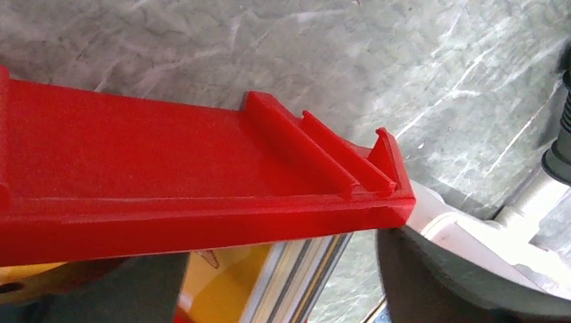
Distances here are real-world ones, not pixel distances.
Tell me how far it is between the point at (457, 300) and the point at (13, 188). ~88 mm.
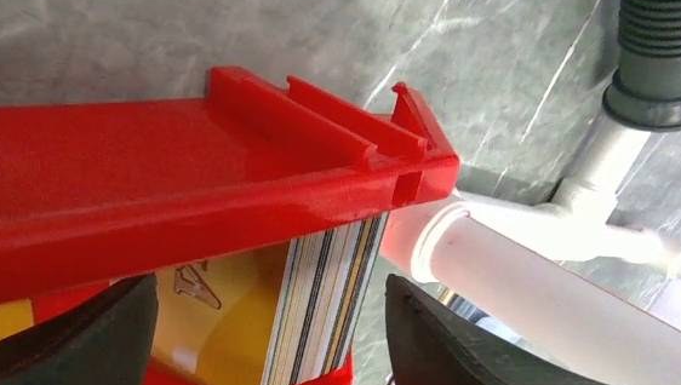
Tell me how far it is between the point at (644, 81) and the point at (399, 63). ~147 mm.
